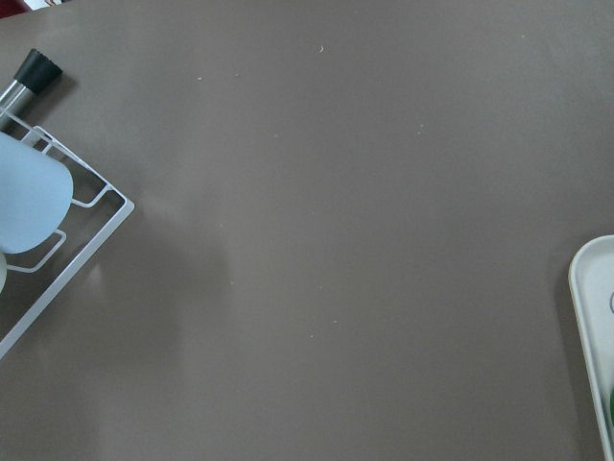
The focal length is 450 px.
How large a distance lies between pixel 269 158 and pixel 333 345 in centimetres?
16.9

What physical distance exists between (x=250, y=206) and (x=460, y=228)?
174 millimetres

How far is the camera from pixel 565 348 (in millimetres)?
326

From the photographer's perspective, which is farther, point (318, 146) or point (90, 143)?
point (90, 143)

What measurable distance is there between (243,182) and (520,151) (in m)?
0.235

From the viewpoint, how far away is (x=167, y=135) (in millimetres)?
414

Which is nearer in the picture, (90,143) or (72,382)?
(72,382)

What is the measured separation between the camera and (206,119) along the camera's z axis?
0.414 meters

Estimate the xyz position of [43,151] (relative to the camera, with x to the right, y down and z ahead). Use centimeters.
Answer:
(-24.4, -7.6, 41.3)

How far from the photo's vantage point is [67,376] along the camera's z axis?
1.192 feet

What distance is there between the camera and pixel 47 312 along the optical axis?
1.248 feet

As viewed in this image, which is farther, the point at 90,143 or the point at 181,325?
the point at 90,143

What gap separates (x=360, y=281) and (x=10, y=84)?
0.386 meters

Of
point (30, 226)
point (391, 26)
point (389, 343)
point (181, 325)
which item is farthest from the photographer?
point (391, 26)

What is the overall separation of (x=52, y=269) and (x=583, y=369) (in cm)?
43.3

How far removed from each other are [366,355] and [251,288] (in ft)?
0.347

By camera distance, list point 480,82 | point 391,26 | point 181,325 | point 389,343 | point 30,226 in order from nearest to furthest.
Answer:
point 30,226, point 389,343, point 181,325, point 480,82, point 391,26

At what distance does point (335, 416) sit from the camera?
0.332 metres

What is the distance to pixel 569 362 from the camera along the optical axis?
1.062 ft

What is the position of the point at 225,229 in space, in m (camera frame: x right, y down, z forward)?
(-0.070, -0.003, 0.382)

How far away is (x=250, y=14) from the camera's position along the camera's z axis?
440 mm

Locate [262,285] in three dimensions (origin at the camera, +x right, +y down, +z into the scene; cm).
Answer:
(-3.7, 4.3, 36.5)

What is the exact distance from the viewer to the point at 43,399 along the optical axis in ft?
1.182
